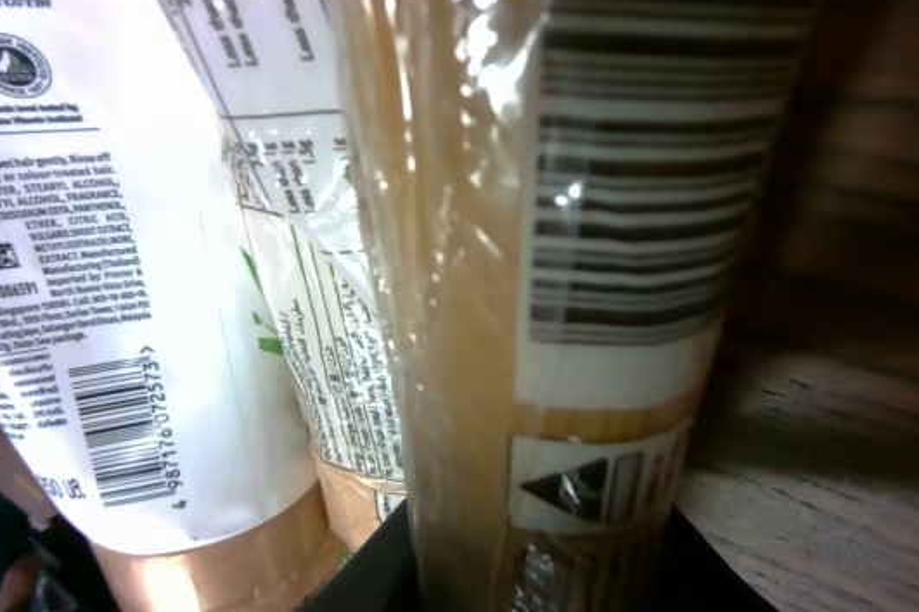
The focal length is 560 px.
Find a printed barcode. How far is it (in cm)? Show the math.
Location: (108, 384)
Endpoints: (109, 361), (134, 503)
Span in pixels = √((134 - 109)² + (503 - 361)²) = 144 px
Physical span ≈ 2.6 cm
Distance = focal length · physical span / span in pixels = 560 · 2.6 / 144 = 10.1 cm
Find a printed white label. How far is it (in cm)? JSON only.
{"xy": [587, 488], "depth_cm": 5.9}
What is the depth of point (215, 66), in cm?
6.8
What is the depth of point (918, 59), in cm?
5.8
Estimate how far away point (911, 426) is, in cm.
7.6
